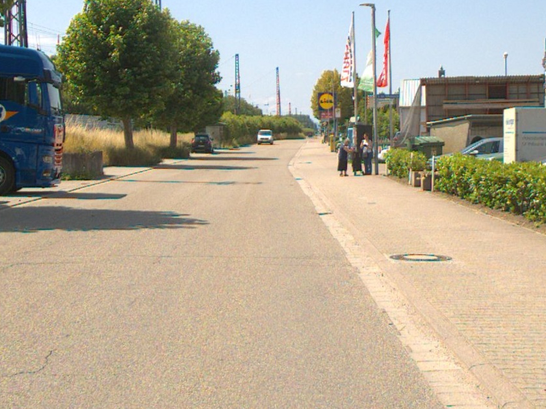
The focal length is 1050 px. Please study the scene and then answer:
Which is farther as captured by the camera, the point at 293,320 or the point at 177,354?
the point at 293,320

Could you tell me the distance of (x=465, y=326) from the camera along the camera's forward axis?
8.47 meters

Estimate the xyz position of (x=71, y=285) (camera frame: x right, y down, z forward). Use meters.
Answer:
(-2.09, 0.80, 11.02)

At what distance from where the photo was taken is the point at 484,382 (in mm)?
6788

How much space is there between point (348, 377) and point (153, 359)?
1.44 meters

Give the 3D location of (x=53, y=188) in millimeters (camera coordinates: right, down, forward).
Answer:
(-6360, -441, 30490)

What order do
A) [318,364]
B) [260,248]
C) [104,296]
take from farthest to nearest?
[260,248] → [104,296] → [318,364]

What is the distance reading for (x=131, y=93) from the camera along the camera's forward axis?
179 feet

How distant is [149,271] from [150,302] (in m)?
2.09

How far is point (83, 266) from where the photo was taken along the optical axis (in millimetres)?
12595

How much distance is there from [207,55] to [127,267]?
6109 cm

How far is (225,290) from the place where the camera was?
10.8 metres

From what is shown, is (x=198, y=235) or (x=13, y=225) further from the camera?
(x=13, y=225)

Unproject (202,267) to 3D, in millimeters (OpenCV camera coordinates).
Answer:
(-828, 706, 12472)

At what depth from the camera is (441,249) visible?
14.2 m

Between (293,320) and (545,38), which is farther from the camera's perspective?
(545,38)

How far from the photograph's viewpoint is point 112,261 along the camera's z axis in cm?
1304

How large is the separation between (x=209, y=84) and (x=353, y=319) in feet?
212

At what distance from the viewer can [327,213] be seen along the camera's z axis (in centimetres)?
2169

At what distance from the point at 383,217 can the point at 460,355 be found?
12.3m

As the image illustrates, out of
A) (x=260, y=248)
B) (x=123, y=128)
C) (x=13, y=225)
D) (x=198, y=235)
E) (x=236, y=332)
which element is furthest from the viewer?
(x=123, y=128)

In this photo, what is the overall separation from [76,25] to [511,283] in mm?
45417

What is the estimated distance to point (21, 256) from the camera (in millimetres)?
13621
